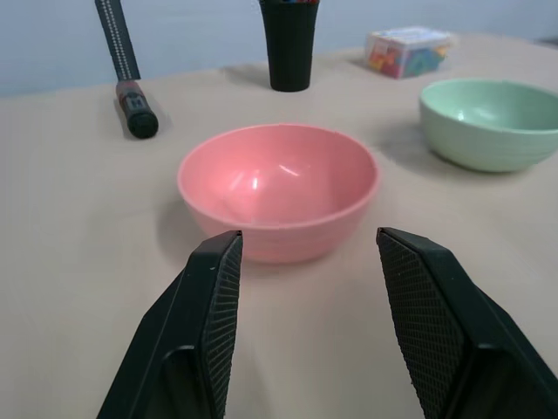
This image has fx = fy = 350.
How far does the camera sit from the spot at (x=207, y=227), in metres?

0.22

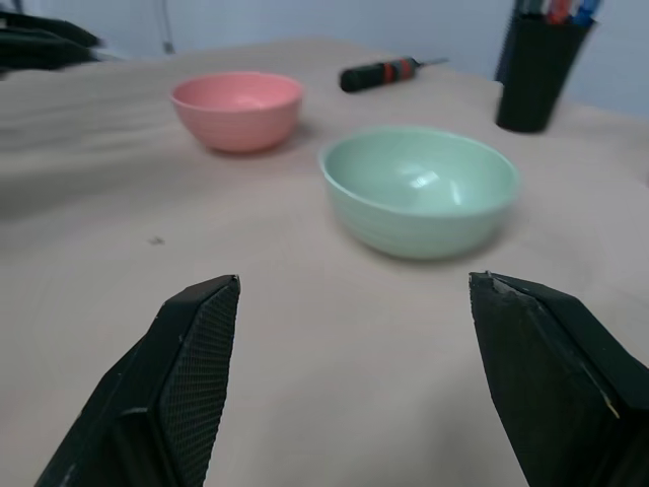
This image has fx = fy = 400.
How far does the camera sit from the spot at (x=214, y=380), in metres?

0.08

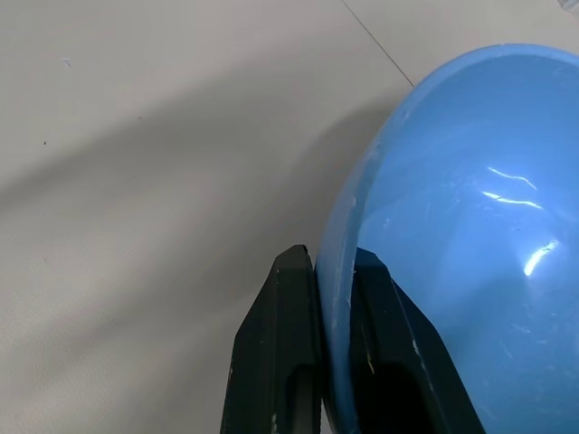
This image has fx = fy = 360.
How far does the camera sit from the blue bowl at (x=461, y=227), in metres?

0.13

